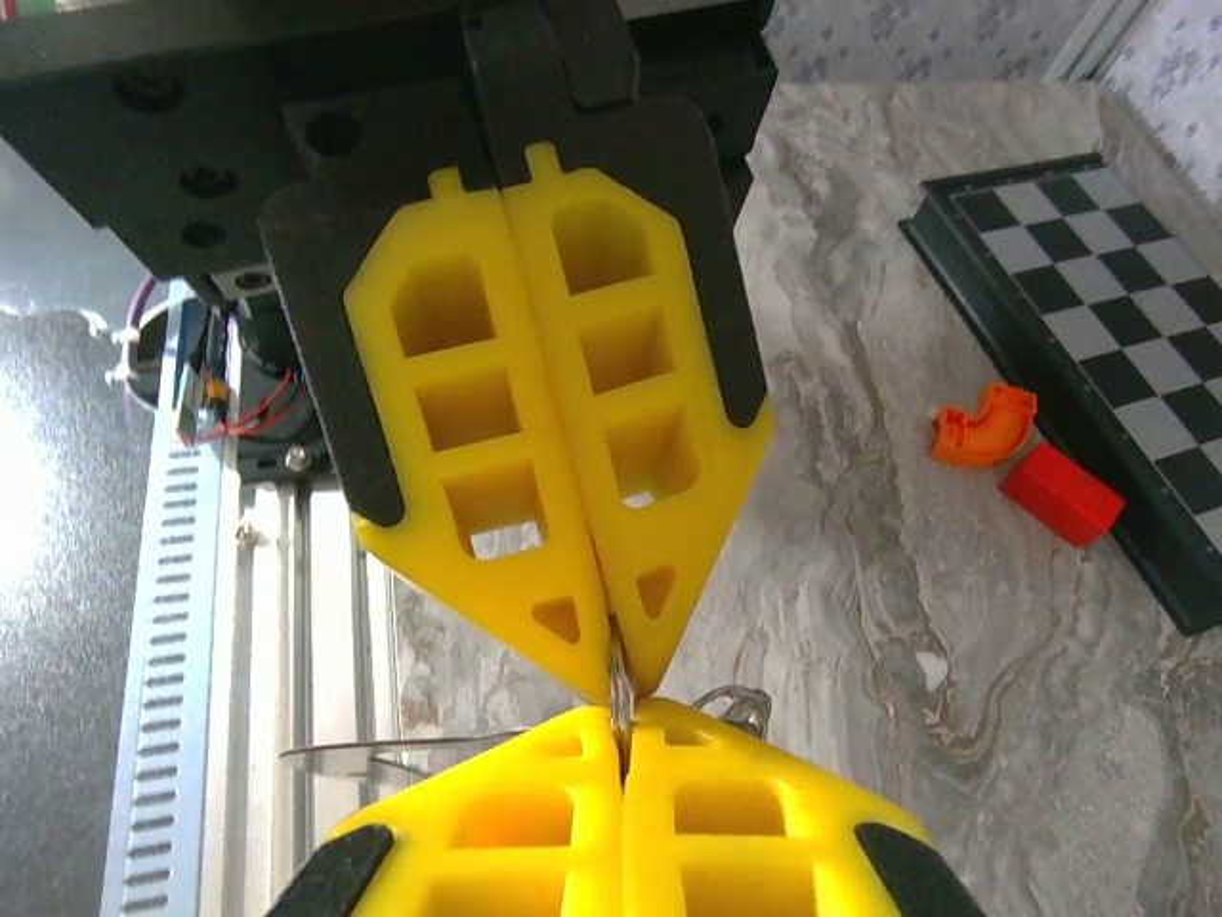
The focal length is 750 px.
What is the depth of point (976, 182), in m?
0.57
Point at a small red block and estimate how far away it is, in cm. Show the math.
Pixel: (1051, 486)
Edge pixels: (1043, 523), (1081, 471)
Span in pixels = sqrt((1081 - 1043)^2 + (523 - 471)^2) = 64 px
Physical span: about 3.9 cm
Distance from the camera = focal length * physical span / span in pixels = 750 * 3.9 / 64 = 45.7 cm
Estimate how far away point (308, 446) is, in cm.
43.3
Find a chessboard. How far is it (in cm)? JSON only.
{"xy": [1089, 304], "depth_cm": 52.1}
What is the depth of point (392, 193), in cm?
8.4
